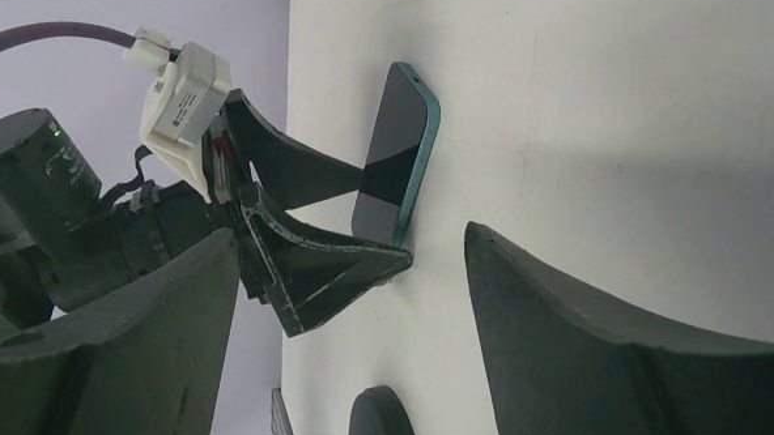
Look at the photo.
### Compute the distance from the fingertips to the phone. I need it in centimetres.
17.2 cm

